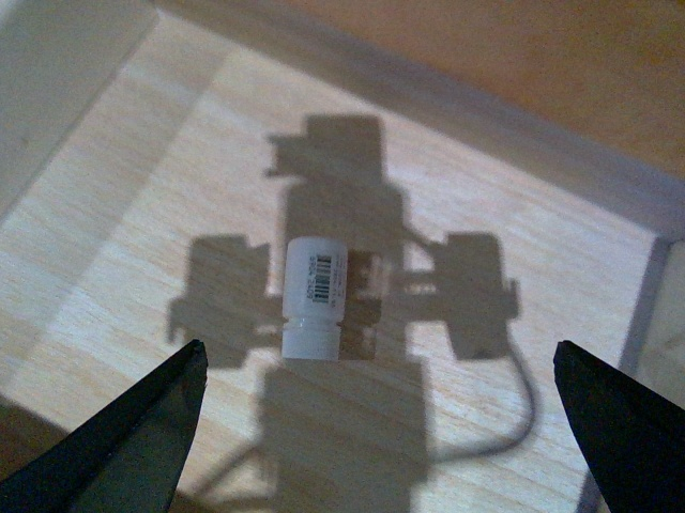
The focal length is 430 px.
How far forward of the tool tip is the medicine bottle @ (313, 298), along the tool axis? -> 8.5 cm
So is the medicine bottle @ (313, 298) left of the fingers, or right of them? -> left
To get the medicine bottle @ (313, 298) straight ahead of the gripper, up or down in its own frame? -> down
